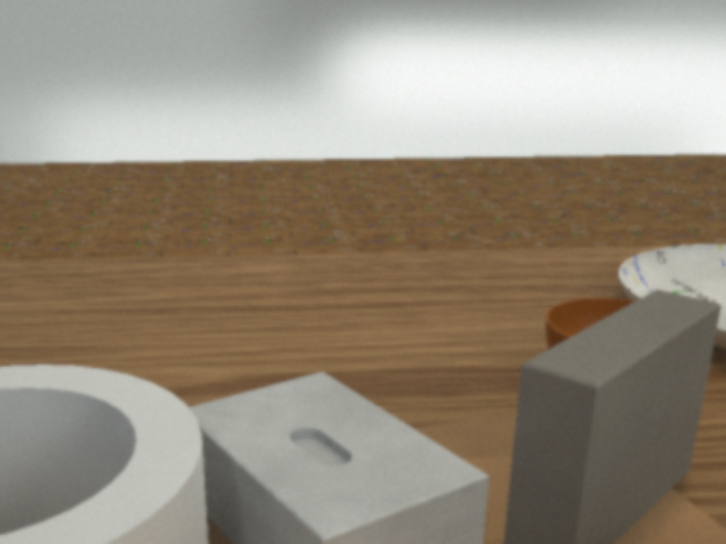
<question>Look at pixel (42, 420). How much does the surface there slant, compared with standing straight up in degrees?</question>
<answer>Around 0 deg.</answer>
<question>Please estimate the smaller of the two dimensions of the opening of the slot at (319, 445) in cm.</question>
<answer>Around 1.1cm.</answer>
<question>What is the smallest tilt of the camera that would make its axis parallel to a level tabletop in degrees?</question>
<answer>Around 17 deg.</answer>
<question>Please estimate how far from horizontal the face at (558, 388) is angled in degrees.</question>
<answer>Around 89 deg.</answer>
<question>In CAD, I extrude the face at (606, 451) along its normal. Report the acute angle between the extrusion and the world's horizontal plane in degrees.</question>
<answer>Around 0 deg.</answer>
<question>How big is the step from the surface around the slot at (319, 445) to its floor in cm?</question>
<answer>Around 0.4cm.</answer>
